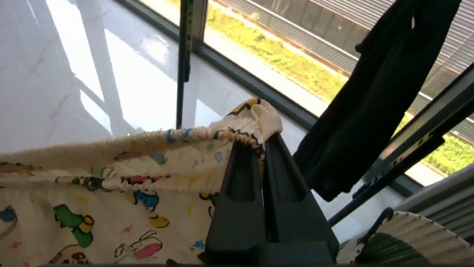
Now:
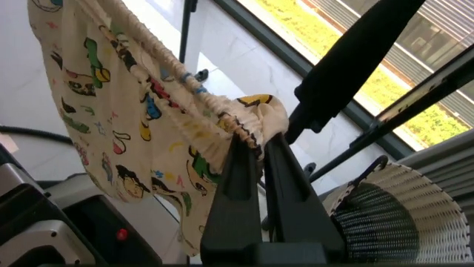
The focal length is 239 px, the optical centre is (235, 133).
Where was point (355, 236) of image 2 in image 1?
out of view
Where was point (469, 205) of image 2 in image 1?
out of view
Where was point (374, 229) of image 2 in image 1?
out of view
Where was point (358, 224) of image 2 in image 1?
out of view
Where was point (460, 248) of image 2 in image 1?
out of view
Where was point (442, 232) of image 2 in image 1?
out of view
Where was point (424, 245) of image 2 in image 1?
out of view
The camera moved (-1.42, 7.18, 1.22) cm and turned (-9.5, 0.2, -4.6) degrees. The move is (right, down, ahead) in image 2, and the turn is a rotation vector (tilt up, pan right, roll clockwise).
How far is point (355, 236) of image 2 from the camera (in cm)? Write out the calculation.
In image 1: out of view, so can't triangulate
Estimated depth ~ 124.2 cm
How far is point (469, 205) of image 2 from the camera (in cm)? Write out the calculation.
In image 1: out of view, so can't triangulate
Estimated depth ~ 126.1 cm
